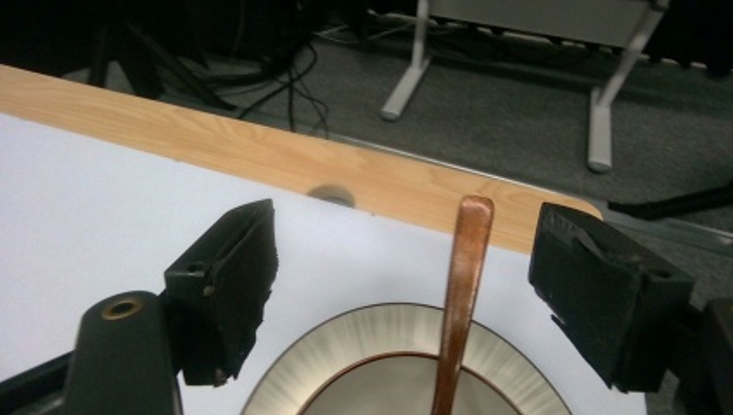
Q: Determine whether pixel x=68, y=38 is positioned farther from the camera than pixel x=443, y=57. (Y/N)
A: N
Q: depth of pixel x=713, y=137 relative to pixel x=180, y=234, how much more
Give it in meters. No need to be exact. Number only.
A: 1.15
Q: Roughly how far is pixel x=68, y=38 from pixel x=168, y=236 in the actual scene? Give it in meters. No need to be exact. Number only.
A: 1.40
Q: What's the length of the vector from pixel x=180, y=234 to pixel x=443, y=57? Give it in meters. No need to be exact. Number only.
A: 1.74
